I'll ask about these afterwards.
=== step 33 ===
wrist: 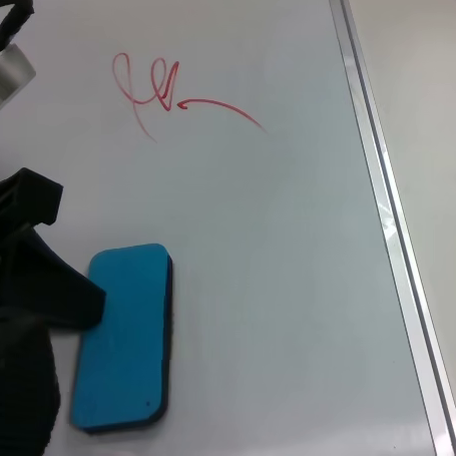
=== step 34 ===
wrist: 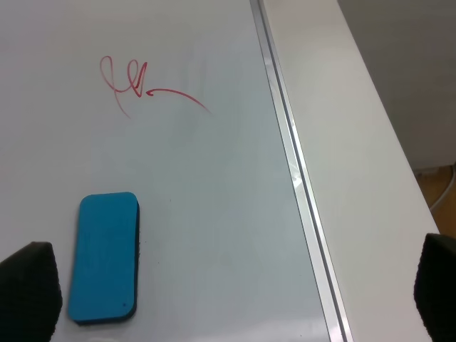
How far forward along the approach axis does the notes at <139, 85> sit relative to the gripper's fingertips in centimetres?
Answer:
43.2
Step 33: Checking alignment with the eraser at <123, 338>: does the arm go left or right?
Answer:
left
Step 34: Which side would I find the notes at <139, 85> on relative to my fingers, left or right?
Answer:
left
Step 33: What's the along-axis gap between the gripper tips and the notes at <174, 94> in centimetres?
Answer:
43.3
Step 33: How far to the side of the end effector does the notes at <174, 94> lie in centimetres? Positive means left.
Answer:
10.5
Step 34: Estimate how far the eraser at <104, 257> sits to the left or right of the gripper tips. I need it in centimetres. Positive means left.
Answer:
11.3
